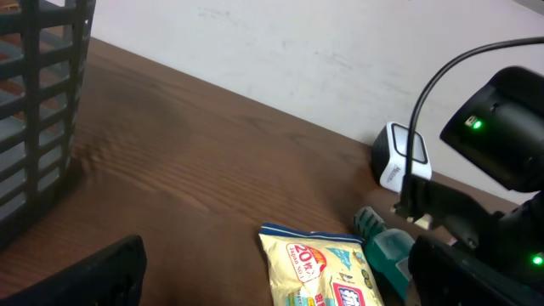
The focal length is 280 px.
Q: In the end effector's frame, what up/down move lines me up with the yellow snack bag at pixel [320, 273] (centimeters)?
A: Down by 14.1cm.
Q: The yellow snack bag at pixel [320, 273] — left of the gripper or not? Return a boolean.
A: False
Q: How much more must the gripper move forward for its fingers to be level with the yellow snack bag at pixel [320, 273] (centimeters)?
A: 11.0cm.
